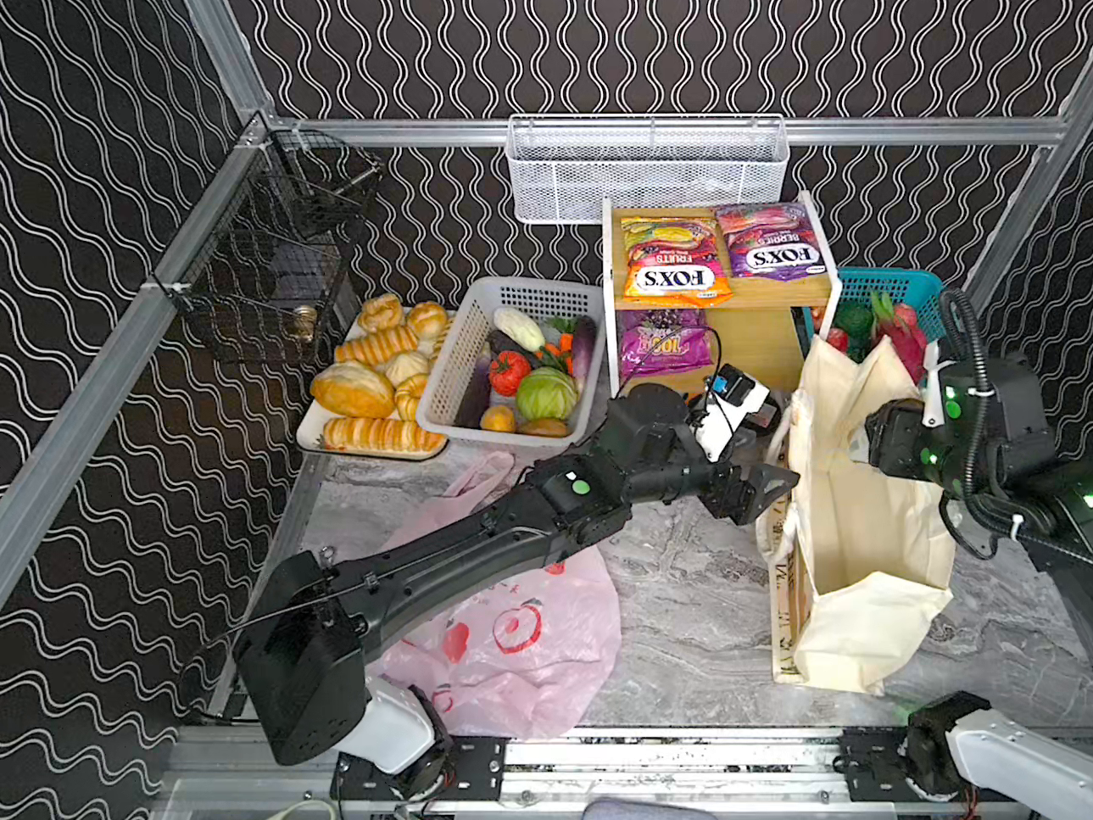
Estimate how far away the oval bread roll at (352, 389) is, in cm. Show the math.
Edge pixels: (311, 389), (393, 389)
Real size: about 13.0 cm
Size in pixels = 393 - 311 = 82 px
Focal length: about 630 px
Depth = focal length * real size / size in pixels = 630 * 13.0 / 82 = 99.9 cm
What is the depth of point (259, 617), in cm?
44.7
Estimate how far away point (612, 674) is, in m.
0.814
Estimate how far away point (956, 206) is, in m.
1.076
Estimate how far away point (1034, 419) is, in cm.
48.3
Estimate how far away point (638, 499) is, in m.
0.615
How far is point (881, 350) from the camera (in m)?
0.812
